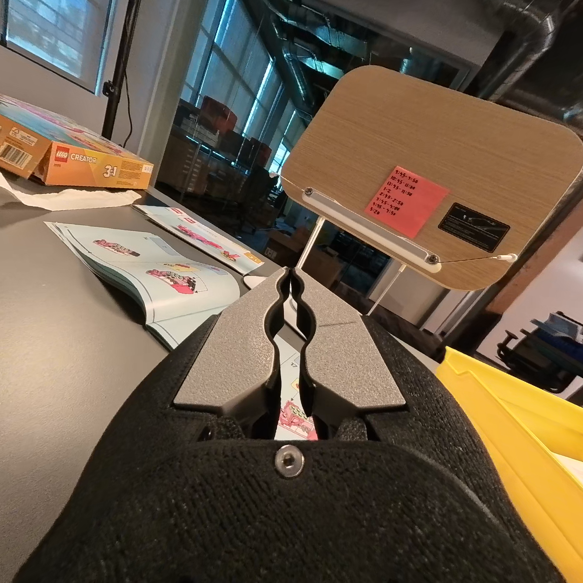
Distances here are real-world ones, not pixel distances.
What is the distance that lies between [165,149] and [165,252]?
376.5cm

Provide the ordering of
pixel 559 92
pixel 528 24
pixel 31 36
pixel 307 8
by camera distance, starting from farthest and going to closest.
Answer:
pixel 307 8 → pixel 559 92 → pixel 31 36 → pixel 528 24

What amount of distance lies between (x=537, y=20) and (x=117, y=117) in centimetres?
384.6

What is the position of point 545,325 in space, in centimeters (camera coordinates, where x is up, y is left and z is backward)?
(-27.3, -203.4, -195.6)

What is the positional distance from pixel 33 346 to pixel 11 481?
0.263ft

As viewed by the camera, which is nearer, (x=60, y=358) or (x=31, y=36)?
(x=60, y=358)

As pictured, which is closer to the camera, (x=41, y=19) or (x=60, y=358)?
(x=60, y=358)

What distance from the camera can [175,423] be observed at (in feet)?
0.199

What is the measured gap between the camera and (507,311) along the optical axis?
11.804ft

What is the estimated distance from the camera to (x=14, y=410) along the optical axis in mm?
121

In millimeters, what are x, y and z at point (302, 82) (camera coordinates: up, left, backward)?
(4013, -219, -4695)

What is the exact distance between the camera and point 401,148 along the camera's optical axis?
1.128 ft

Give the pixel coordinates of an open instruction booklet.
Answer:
(151, 261)

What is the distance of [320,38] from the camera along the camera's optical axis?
3104 mm

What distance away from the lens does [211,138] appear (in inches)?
135.65

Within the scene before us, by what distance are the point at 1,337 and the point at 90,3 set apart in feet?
12.561

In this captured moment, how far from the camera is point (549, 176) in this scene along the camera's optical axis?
11.55 inches

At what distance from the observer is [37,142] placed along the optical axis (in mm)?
312
